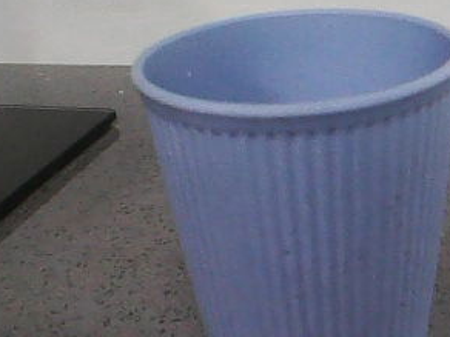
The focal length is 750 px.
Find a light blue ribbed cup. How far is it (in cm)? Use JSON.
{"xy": [302, 122], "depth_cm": 15.4}
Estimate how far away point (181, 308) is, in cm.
27.5
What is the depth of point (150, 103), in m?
0.172
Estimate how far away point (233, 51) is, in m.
0.226
